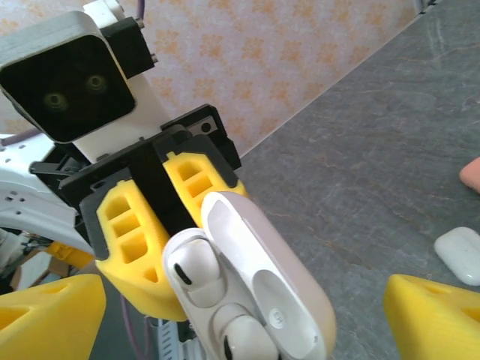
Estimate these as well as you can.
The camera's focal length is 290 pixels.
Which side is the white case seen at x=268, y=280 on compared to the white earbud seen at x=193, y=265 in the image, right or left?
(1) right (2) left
(1) right

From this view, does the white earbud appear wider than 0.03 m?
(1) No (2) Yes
(1) No

